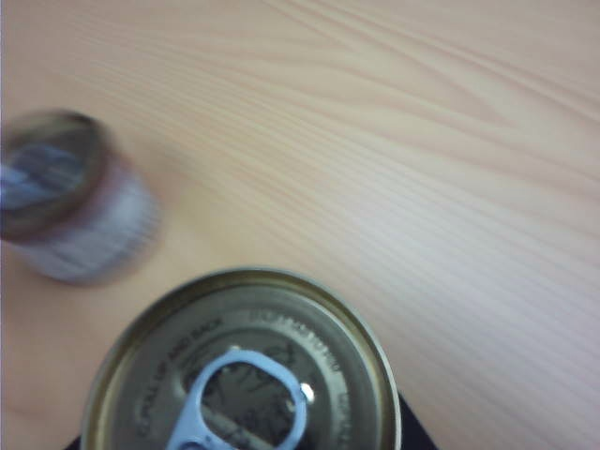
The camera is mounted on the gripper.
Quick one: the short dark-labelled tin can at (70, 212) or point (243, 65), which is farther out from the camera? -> point (243, 65)
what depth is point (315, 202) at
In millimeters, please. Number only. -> 184
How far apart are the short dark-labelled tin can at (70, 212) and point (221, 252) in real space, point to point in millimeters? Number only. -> 57
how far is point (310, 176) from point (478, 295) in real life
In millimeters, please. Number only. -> 87
